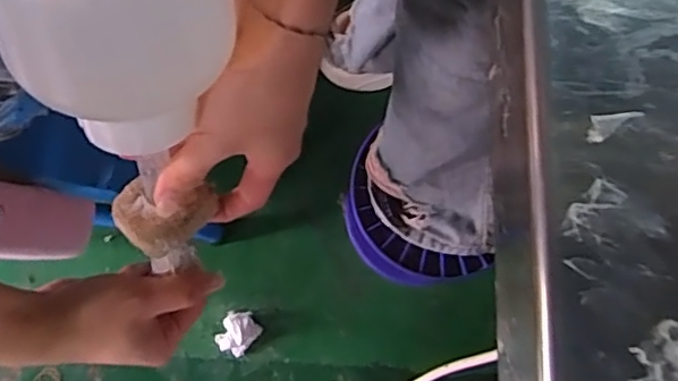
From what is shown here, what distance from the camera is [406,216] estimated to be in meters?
0.68

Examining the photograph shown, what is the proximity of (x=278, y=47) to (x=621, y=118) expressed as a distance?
162 mm

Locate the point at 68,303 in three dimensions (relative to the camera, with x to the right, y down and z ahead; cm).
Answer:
(-16.0, 6.7, 38.4)

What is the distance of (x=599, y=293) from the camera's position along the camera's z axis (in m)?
0.14

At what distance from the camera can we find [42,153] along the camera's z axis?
0.65m

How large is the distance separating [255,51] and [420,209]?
1.381ft

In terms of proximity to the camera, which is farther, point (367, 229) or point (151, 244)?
point (367, 229)

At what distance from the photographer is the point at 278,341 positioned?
33.10 inches

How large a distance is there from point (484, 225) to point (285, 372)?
34.4cm

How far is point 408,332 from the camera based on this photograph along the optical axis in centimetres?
85.0

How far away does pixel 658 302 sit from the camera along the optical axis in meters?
0.14

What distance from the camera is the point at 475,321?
837 millimetres

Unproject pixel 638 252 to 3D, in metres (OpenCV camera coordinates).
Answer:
(0.065, 0.013, 0.140)

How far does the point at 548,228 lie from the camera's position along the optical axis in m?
0.14

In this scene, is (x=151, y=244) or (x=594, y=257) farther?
(x=151, y=244)

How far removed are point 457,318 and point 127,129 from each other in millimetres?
649

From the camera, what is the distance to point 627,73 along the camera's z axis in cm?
14.7

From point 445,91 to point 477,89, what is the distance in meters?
0.03

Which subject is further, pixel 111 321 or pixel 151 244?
pixel 111 321

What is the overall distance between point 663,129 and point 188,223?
0.26 m

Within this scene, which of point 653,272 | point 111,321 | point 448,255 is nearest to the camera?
point 653,272

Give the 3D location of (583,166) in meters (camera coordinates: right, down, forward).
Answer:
(0.054, -0.005, 0.144)

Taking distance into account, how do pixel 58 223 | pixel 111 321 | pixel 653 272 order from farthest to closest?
1. pixel 58 223
2. pixel 111 321
3. pixel 653 272
